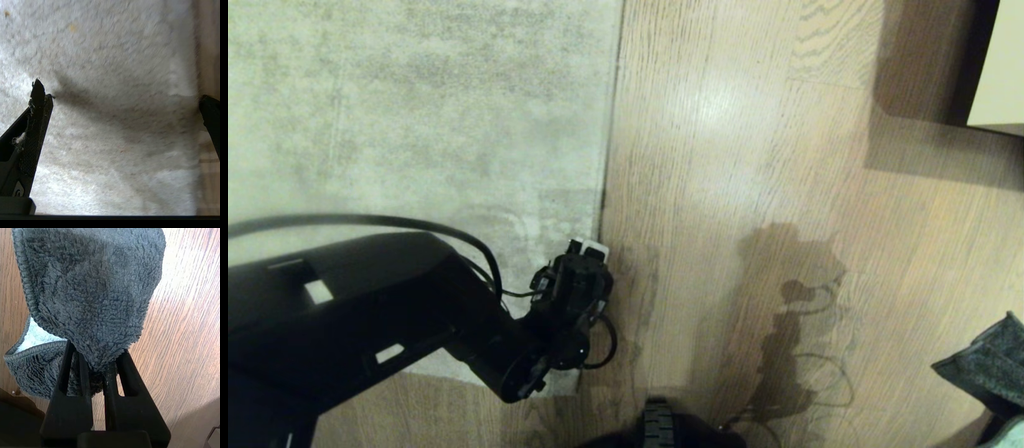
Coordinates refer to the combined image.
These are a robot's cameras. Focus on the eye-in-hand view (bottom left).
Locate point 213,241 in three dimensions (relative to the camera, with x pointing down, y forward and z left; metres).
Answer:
(-0.179, 0.413, -0.188)

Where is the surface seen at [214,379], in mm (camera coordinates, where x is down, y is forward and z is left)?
(100, 533, -245)

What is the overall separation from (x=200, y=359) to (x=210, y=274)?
0.188 m

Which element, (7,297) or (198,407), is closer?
(7,297)

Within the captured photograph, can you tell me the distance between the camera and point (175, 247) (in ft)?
1.340

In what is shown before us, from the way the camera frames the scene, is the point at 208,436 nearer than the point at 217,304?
No

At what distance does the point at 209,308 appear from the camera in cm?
46.2

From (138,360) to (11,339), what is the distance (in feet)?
0.954

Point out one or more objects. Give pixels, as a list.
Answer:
- cloth (92,287)

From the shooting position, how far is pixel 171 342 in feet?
1.580

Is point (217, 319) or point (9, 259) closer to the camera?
point (9, 259)

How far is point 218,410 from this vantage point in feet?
1.870

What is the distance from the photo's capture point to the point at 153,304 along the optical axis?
1.456 feet

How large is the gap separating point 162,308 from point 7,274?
321 millimetres

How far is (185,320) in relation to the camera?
46.6 cm

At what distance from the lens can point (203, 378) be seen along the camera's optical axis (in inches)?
20.78

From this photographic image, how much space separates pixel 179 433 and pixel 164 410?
93 millimetres

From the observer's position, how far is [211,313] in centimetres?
46.6
